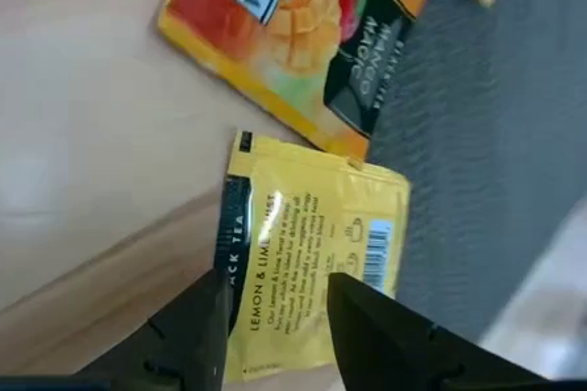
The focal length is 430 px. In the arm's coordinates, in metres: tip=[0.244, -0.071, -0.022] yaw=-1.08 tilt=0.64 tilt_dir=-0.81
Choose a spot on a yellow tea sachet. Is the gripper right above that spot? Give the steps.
Yellow tea sachet: pixel (313, 266)
Where the gripper would land: (265, 282)
Error right in the image ≈ 0.017 m
Error up in the image ≈ 0.001 m
Image right, in the arm's axes = (cos(yaw), sin(yaw)) = (cos(-1.08), sin(-1.08)) = (0.471, -0.882)
Image up, in the arm's axes = (-sin(yaw), cos(yaw)) = (0.882, 0.471)
Move = error right × image right + error up × image up = 0.017 × (0.471, -0.882) + 0.001 × (0.882, 0.471) = (0.009, -0.015) m
New position = tip + move = (0.244, -0.071) + (0.009, -0.015) = (0.253, -0.086) m
Distance to move = √(0.009² + (-0.015)²) = 0.017 m
Lined up (within 0.02 m)? 0.017 < 0.02, so yes
